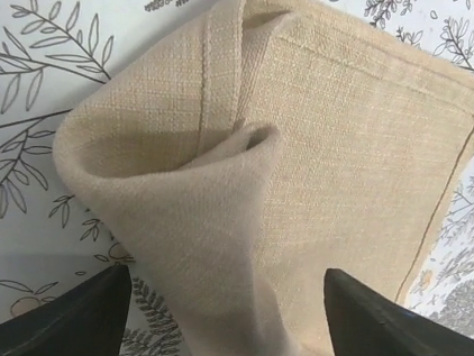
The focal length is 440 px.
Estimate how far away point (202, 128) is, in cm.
13.2
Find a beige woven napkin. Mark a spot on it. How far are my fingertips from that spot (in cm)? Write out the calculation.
Where the fingertips would meet: pixel (224, 277), depth: about 14.9 cm
Beige woven napkin: pixel (208, 144), depth: about 13.6 cm
Forward = object depth - fingertip depth = 13.6 - 14.9 = -1.3 cm
Right of the fingertips: about -0.5 cm
Down from the fingertips: about -4.3 cm
Total distance = sqrt(forward^2 + right^2 + down^2) = sqrt((-1.3)^2 + (-0.5)^2 + (-4.3)^2) = 4.5 cm
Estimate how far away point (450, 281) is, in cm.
32.6
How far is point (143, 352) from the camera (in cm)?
17.4
